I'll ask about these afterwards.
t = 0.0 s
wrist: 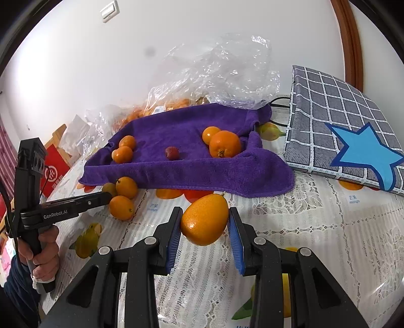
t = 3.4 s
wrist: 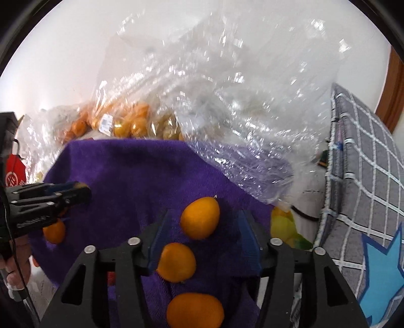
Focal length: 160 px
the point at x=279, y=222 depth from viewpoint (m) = 0.143
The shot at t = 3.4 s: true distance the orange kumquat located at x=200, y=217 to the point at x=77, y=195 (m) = 0.143
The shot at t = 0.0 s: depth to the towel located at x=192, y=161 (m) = 0.175
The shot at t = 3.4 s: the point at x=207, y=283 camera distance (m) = 0.107
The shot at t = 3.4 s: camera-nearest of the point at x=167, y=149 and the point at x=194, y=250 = point at x=194, y=250
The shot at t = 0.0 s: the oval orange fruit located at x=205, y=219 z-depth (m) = 0.100
